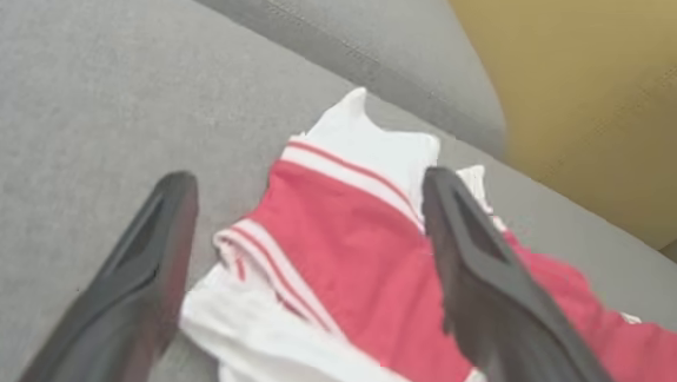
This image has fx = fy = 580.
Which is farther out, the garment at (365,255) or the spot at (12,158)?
the garment at (365,255)
